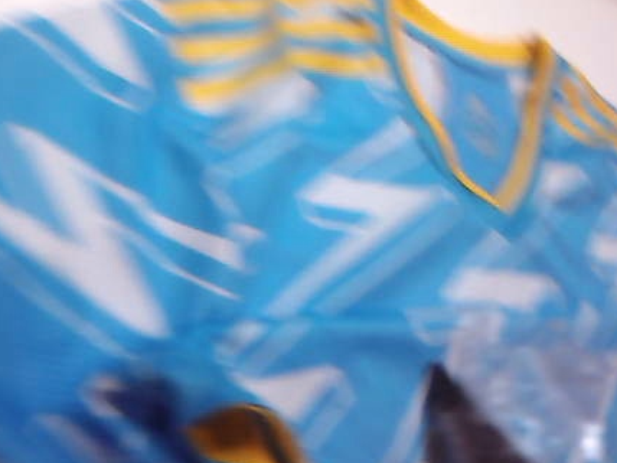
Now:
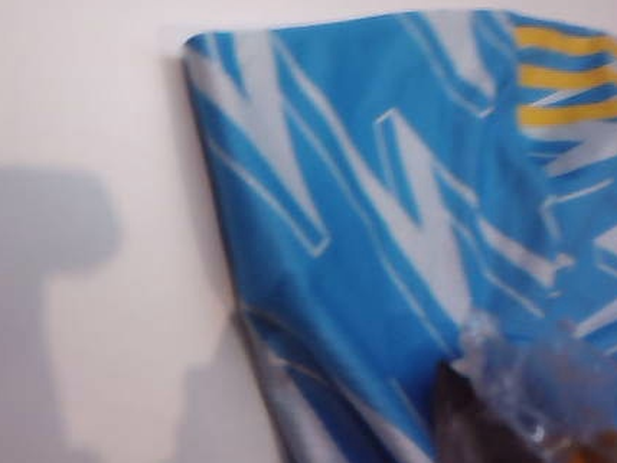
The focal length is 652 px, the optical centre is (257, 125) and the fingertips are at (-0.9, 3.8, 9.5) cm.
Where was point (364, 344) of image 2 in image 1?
out of view
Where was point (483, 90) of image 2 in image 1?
[137, 79]
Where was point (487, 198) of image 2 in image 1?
[156, 190]
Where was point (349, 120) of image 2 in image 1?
out of view
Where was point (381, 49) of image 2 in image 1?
out of view
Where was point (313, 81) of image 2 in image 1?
out of view
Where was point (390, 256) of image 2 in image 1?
[42, 284]
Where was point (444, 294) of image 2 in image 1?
[119, 305]
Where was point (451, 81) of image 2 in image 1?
[94, 78]
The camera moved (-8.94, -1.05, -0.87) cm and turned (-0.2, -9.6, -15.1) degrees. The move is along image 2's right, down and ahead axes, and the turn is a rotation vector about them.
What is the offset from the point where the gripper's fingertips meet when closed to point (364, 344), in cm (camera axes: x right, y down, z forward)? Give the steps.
Match in image 1: out of view, so can't triangulate
Depth: about 19.6 cm
Right of the camera = (x - centre x) * depth / focal length = (364 - 257) * 19.6 / 652 = 3.2 cm
Down from the camera = (y - centre y) * depth / focal length = (344 - 125) * 19.6 / 652 = 6.6 cm
From the fingertips = (right, down, depth) - fingertips = (3.2, 6.6, 19.6) - (-0.9, 3.8, 9.5) = (4.1, 2.8, 10.1) cm
Between the fingers? no
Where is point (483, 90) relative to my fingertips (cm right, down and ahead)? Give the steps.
Match in image 1: (137, 79)
Lens distortion: small
With the camera's turn undone = (137, 79) rotated by (0.2, 9.6, 15.1) degrees = (262, 62)
Shift in x = 262 - 483 = -221 px
Pixels from centre = 262 - 257 = 5 px
Depth = (focal length * move right - pixels from centre * move ahead) / shift = (652 * (-8.94) - 5 * (-0.87)) / (-221) = (-5828.88 - (-4.35)) / (-221) = -5824.53 / (-221) = 26.4 cm
Right of the camera = (x - centre x) * depth / focal length = (483 - 257) * 26.4 / 652 = 9.2 cm
Down from the camera = (y - centre y) * depth / focal length = (90 - 125) * 26.4 / 652 = -1.4 cm
From the fingertips = (right, down, depth) - fingertips = (9.2, -1.4, 26.4) - (-0.9, 3.8, 9.5) = (10.1, -5.2, 16.9) cm
Between the fingers? no
